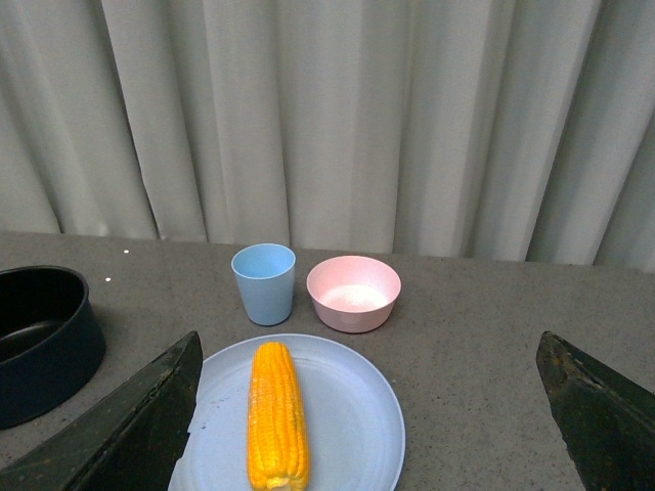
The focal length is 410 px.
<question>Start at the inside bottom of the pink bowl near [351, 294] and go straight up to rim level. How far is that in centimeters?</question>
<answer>4.4 centimetres.</answer>
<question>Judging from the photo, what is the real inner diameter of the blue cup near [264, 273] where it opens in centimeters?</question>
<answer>7.1 centimetres.</answer>
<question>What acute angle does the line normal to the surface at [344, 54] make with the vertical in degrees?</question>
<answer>89 degrees.</answer>
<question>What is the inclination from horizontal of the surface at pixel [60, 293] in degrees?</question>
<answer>88 degrees.</answer>
